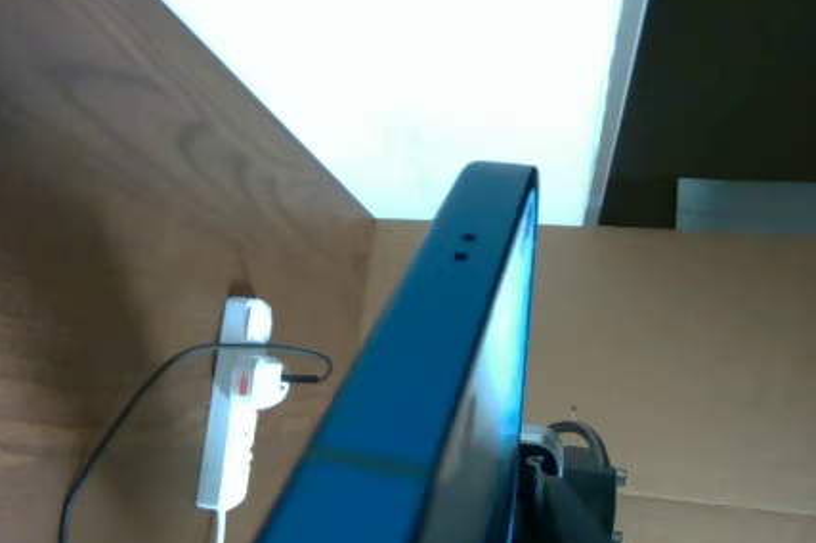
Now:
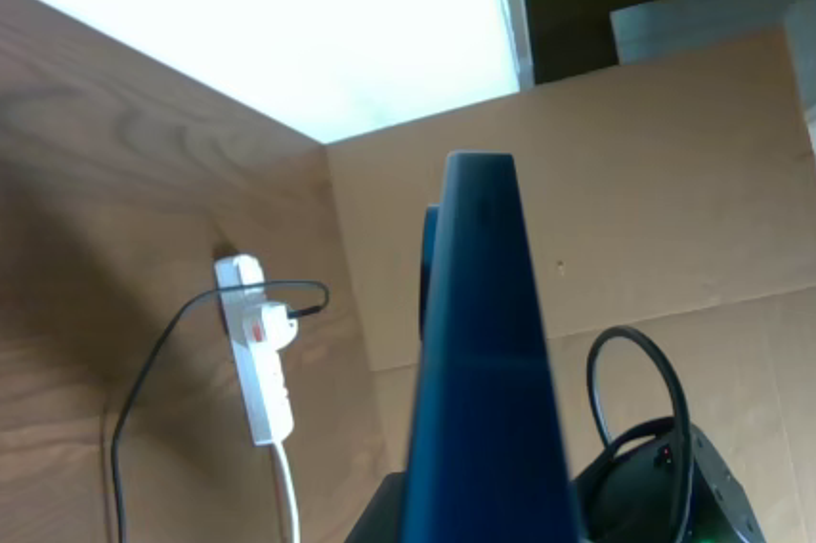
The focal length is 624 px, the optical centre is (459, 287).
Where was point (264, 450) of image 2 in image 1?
[205, 514]
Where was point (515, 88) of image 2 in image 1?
[578, 222]
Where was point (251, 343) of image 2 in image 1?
[233, 394]
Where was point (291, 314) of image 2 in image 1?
[285, 376]
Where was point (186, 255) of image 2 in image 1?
[201, 280]
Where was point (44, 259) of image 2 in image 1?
[53, 238]
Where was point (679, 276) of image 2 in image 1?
[695, 461]
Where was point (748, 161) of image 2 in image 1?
[795, 364]
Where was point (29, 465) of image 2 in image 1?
out of view
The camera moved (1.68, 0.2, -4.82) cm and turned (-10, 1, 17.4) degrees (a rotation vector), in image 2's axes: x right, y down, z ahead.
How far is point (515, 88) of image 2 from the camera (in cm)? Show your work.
Same point in image 1: (578, 222)
Lens distortion: small
With the camera's turn undone = (578, 222) rotated by (10, -1, -17.4) degrees = (529, 78)
Parallax in x = 529 − 515 = 14 px
Pixels from centre = 529 − 459 = 70 px
Depth = (focal length × move right − pixels from centre × move ahead) / parallax = (624 × 1.68 − 70 × (-4.82)) / 14 = (1048.32 − (-337.4)) / 14 = 1385.72 / 14 = 99.0 cm
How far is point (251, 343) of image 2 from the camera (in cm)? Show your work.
Same point in image 1: (233, 394)
Lens distortion: small
With the camera's turn undone = (233, 394) rotated by (10, -1, -17.4) degrees = (252, 349)
Parallax in y = 349 − 343 = 6 px, too small to triangulate
Depth by eye ≈ 64.3 cm
